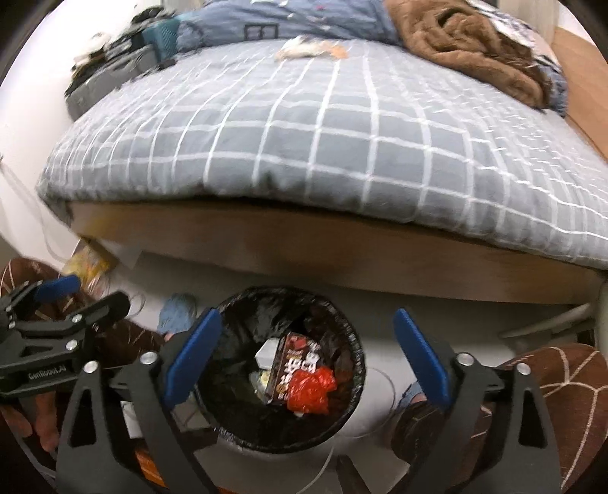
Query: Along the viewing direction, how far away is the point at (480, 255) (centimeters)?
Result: 24.0 centimeters
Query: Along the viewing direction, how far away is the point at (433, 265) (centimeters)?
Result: 28.2 centimeters
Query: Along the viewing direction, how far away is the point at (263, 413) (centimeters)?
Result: 37.6 centimeters
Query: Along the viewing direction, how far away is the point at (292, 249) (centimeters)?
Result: 31.2 centimeters
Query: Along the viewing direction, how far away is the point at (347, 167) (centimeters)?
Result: 18.4 centimeters
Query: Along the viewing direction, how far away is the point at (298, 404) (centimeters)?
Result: 34.8 centimeters
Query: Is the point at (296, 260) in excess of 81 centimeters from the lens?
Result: no
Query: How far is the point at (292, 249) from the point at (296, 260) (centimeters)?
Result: 2.9 centimeters
